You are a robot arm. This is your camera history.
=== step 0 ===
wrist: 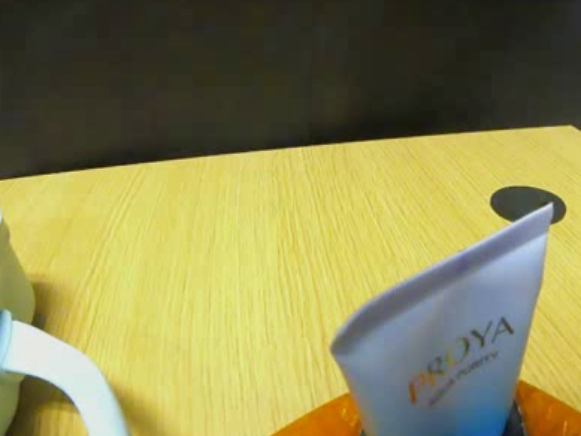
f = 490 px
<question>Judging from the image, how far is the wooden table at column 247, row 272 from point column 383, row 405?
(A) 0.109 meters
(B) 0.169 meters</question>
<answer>B</answer>
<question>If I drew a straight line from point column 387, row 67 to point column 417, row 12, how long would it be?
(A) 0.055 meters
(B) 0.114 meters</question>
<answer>A</answer>
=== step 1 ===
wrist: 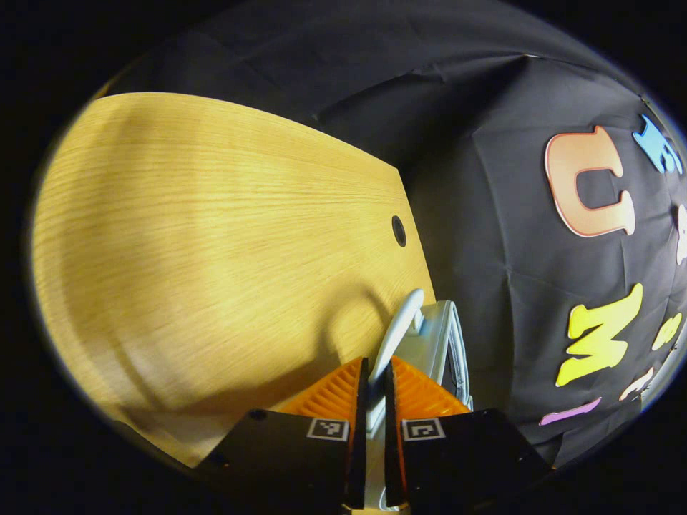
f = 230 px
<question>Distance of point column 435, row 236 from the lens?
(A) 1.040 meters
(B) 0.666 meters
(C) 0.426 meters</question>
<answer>C</answer>
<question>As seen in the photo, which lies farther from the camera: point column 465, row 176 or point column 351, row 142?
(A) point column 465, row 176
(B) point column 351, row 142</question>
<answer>B</answer>
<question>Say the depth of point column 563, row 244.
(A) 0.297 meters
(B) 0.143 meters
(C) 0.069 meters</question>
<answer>A</answer>
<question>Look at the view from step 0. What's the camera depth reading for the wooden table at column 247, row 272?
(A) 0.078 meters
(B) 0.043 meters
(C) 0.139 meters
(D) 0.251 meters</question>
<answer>D</answer>
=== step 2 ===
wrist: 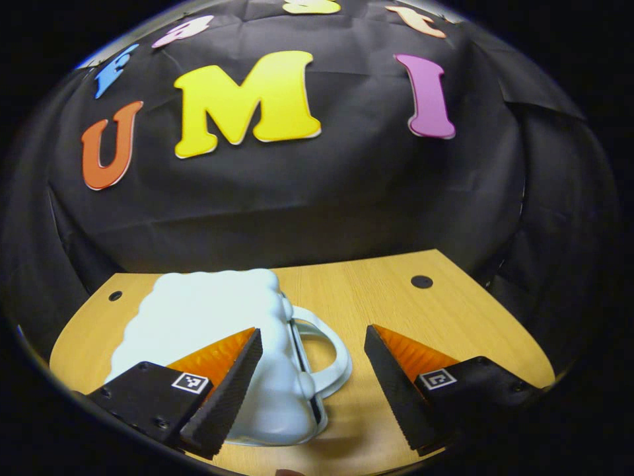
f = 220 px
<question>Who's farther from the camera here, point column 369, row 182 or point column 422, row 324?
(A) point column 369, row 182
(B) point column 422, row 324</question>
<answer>A</answer>
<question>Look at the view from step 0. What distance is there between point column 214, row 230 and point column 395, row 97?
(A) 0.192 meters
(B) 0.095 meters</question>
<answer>A</answer>
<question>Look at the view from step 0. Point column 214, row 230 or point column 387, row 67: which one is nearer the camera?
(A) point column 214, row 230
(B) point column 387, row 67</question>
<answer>A</answer>
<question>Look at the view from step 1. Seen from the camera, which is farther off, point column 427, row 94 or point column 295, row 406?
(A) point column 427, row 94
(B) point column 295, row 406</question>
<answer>A</answer>
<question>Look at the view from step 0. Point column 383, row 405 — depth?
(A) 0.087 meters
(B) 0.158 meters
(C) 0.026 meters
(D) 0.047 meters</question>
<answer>A</answer>
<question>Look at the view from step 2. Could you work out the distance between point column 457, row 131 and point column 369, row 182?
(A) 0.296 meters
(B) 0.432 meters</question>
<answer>A</answer>
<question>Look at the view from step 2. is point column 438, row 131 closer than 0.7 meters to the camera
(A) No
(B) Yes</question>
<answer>B</answer>
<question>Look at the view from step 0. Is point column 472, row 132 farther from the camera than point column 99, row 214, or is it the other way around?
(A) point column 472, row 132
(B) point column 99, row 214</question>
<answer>A</answer>
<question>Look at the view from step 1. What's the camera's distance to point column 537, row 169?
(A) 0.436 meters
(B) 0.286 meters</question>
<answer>B</answer>
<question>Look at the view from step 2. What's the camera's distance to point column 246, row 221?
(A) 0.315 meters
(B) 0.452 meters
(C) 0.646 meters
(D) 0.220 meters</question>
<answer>B</answer>
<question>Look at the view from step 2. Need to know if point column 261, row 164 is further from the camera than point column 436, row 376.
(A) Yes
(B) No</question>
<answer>A</answer>
